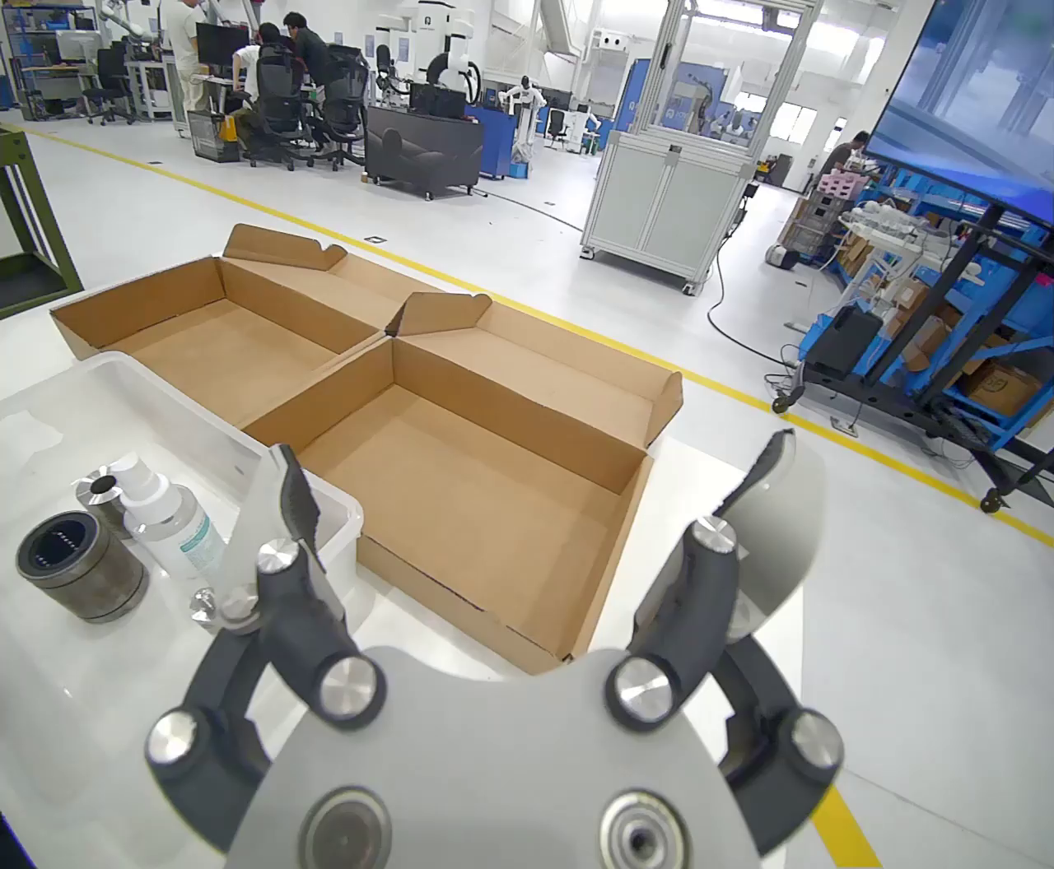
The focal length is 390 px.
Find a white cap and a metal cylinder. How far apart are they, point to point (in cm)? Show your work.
White cap: at (151, 499), depth ≈ 22.5 cm
Metal cylinder: at (86, 569), depth ≈ 23.5 cm
Difference across the image ≈ 7.9 cm
Depth difference = 23.5 − 22.5 = 1.0 cm
Straight-line distance = √(difference across the image² + depth difference²) = √(7.9² + 1.0²) = 8.0 cm
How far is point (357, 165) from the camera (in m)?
3.49
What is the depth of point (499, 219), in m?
2.95
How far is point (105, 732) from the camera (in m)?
0.22
